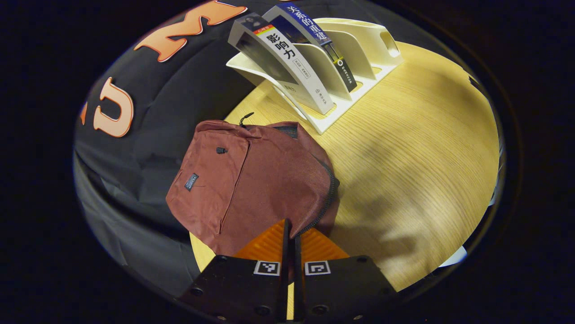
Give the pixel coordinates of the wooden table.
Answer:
[417,157]

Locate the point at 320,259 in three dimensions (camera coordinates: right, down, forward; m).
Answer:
(0.022, 0.072, 0.075)

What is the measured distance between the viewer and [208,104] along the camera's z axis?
42.0 cm

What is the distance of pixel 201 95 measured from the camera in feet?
1.241

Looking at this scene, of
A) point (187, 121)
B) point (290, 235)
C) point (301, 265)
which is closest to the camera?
point (301, 265)

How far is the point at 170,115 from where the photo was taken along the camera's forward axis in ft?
1.185

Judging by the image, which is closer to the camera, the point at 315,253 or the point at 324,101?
the point at 315,253

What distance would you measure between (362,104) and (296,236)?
22.9 cm

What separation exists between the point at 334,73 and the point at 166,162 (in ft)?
2.259

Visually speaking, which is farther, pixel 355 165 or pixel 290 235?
pixel 355 165

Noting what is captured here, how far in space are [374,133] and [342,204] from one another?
4.58 inches

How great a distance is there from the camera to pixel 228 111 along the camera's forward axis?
0.486m

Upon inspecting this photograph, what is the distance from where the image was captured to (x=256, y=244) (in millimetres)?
91

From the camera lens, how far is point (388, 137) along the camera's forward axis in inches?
6.09

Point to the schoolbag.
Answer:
[251, 180]

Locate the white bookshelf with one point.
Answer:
(359, 58)

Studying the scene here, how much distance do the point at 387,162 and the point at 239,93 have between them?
519 millimetres

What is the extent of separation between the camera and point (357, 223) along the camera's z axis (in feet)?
0.461

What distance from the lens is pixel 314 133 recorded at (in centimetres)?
22.1

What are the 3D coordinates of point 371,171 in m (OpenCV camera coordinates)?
(0.104, 0.010, 0.155)
